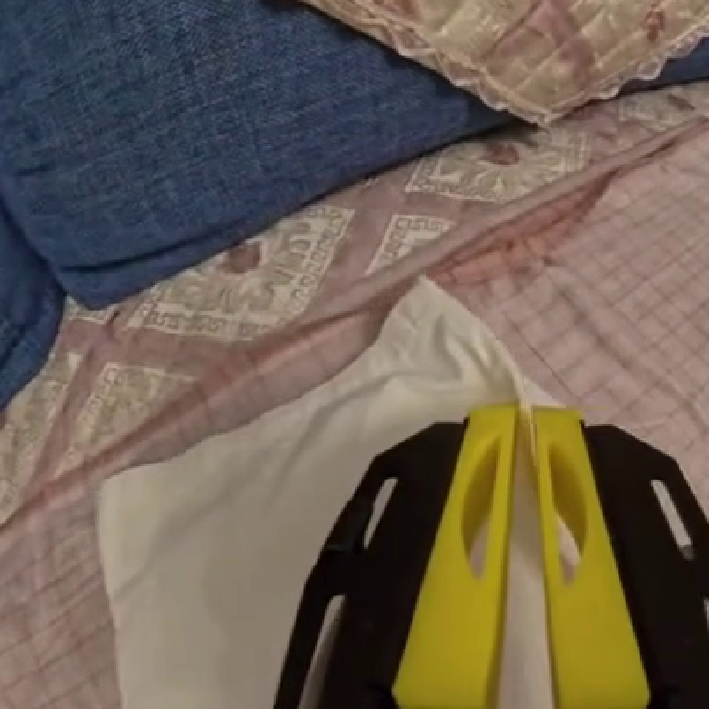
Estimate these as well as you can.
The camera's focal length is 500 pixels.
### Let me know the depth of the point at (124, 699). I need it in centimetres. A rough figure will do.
Approximately 23cm.

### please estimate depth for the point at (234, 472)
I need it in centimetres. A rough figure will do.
Close to 28cm.

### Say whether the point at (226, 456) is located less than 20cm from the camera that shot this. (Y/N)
N

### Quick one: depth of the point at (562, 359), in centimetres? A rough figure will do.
It's about 28cm away.

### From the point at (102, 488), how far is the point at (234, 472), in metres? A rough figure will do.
Around 0.10m, point to point.

